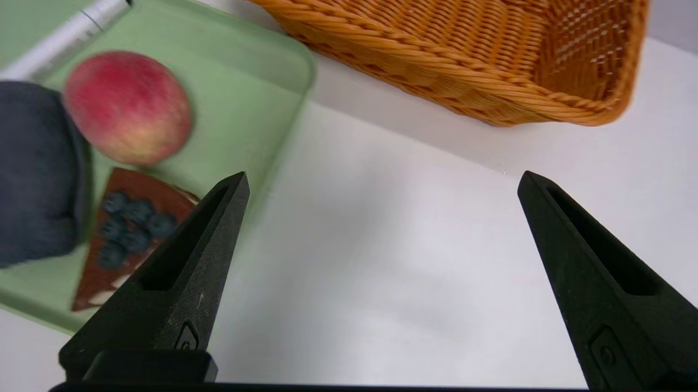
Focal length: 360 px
Q1. Ignore everything else; how wide is the peach located at (124, 97) in centimeters?
A1. roughly 6.7 centimetres

Q2. What's the length of the vector from the orange basket located at (517, 61) to the peach located at (124, 97) in centimeters?
A2. ~31.0 centimetres

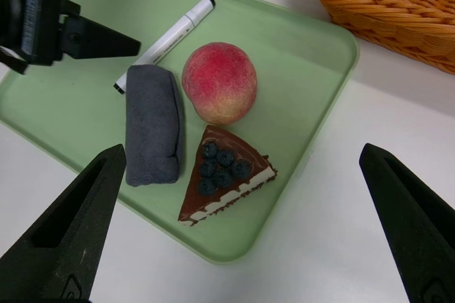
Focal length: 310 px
Q3. What's the length of the vector from the green tray located at (58, 104) to the orange basket located at (451, 31) in centimeters?
A3. ~39.5 centimetres

